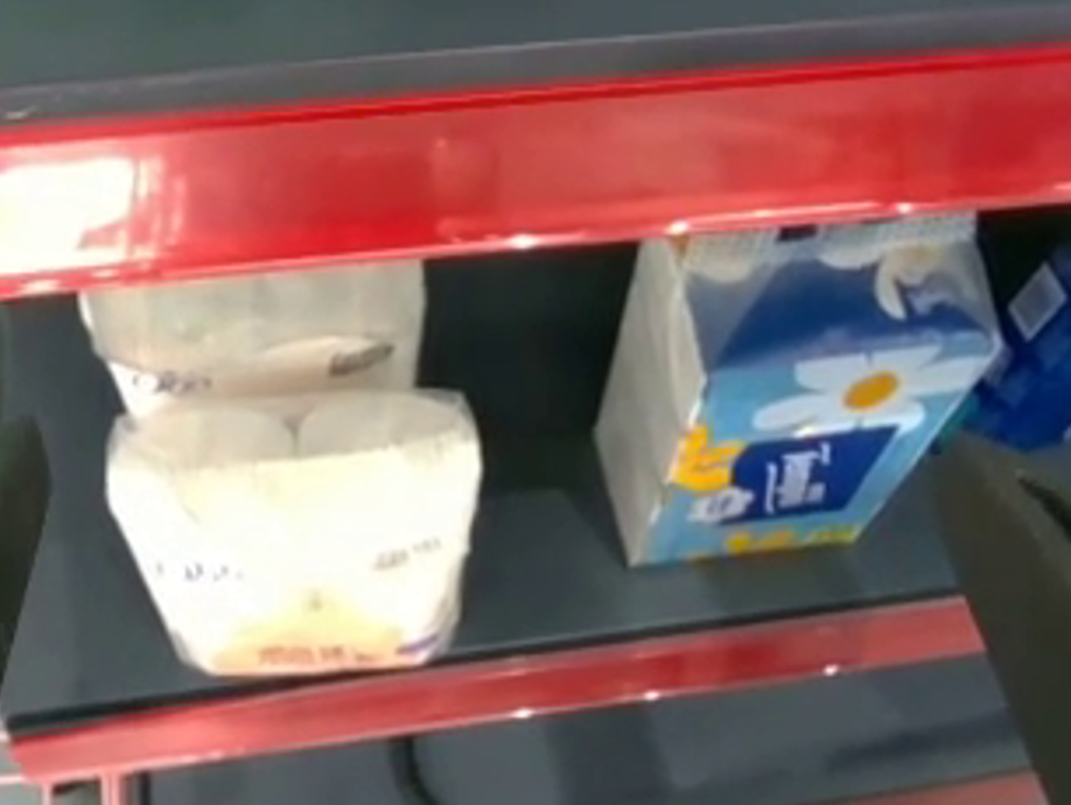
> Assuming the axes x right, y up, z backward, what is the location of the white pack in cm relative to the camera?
[-5.0, 0.7, -49.5]
